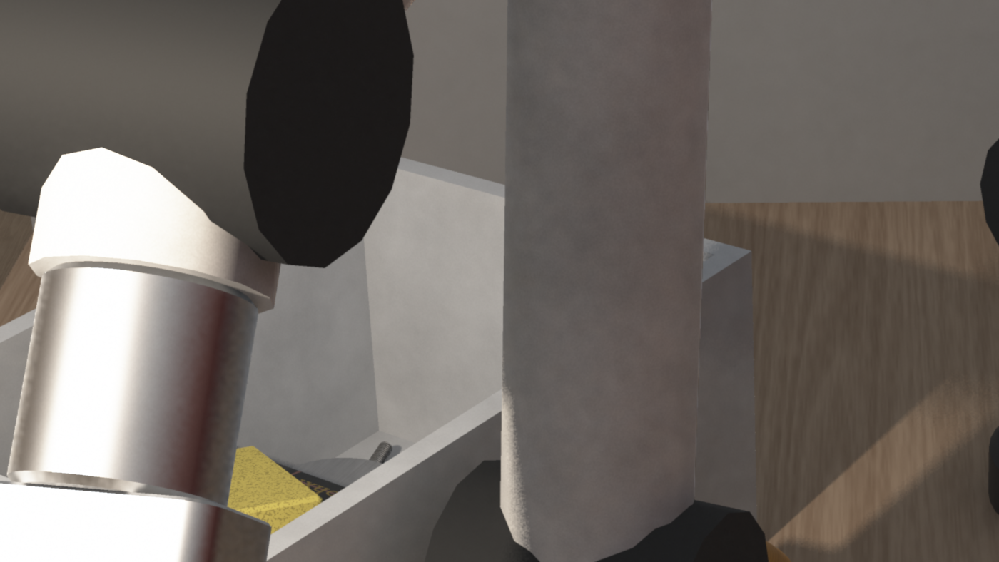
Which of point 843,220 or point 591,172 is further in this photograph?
point 843,220

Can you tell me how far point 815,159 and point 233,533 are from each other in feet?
3.424

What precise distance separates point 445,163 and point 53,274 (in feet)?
3.297

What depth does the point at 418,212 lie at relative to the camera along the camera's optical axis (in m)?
1.626

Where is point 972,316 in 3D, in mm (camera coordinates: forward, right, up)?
(1812, 282, -21)

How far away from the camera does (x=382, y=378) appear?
5.555ft

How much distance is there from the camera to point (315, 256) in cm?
100.8

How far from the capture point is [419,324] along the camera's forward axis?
1658 mm

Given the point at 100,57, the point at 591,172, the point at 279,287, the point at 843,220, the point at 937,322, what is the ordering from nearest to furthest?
the point at 100,57
the point at 591,172
the point at 279,287
the point at 937,322
the point at 843,220

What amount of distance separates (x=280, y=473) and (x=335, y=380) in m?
0.296

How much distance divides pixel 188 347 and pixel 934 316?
35.85 inches

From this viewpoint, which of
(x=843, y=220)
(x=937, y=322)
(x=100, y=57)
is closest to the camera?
(x=100, y=57)

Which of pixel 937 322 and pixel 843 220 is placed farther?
pixel 843 220

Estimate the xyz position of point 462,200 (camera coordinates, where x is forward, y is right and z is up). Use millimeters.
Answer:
(1601, -20, 43)

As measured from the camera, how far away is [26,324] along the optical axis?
4.837ft

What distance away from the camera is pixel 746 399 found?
153.5cm

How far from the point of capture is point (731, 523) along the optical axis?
1270 millimetres

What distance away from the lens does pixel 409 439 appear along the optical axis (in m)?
1.698

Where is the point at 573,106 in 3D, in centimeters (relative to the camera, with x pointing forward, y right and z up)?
(119.5, 2.9, 6.9)

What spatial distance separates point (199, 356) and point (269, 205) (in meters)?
0.054

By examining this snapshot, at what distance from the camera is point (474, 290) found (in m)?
1.621

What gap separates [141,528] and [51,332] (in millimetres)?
73

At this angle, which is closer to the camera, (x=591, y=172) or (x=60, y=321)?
(x=60, y=321)
